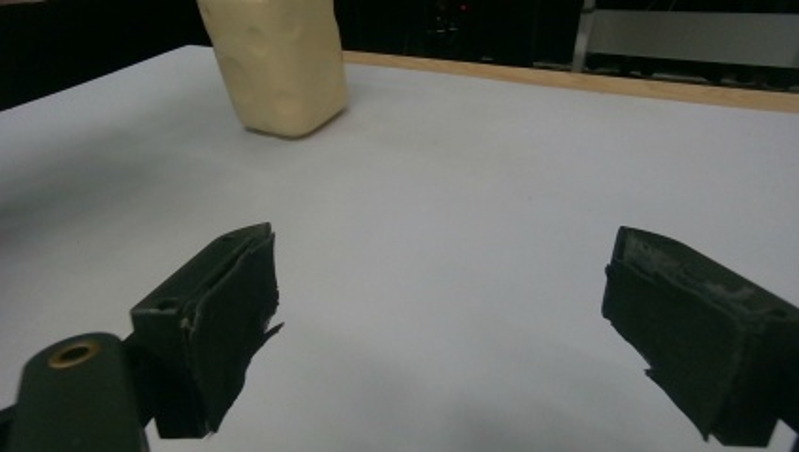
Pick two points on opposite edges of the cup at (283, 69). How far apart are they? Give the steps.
Real size ≈ 10.1 cm
Edge pixels: (219, 69), (343, 69)
Apparent size = 343 − 219 = 124 px
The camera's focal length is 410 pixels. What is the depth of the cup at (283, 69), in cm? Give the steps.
Depth = focal length × real size / apparent size = 410 × 10.1 / 124 = 33.4 cm
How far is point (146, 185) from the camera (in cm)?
31.3
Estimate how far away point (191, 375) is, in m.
0.065
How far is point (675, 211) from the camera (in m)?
0.237
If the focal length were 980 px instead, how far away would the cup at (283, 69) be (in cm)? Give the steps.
Depth = focal length × real size / apparent size = 980 × 10.1 / 124 = 79.8 cm
